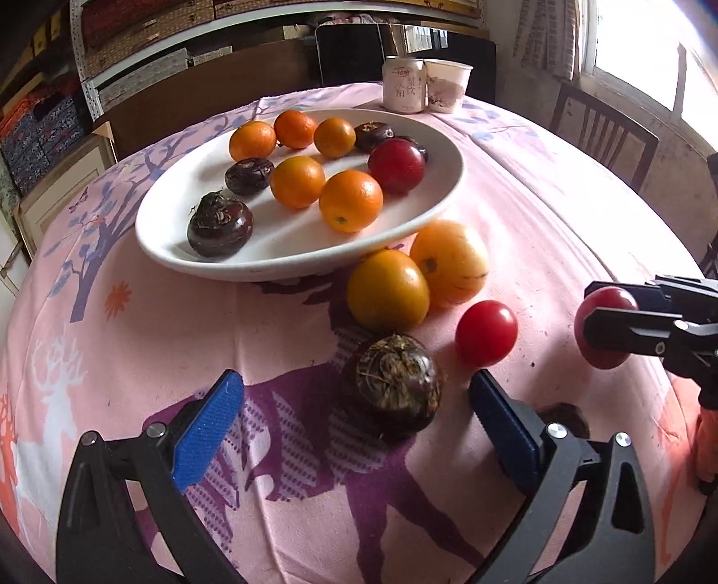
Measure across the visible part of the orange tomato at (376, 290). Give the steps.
Real size ~ 3.5 cm
Edge pixels: (346, 290), (429, 290)
Size in pixels = 429 - 346 = 83 px
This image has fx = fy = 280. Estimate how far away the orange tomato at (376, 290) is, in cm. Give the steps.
Depth = focal length * real size / size in pixels = 280 * 3.5 / 83 = 11.8 cm
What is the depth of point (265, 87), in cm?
80.0
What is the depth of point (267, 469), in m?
0.09
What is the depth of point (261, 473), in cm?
9.3
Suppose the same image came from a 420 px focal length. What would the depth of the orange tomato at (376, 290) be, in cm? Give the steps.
Depth = focal length * real size / size in pixels = 420 * 3.5 / 83 = 17.7 cm
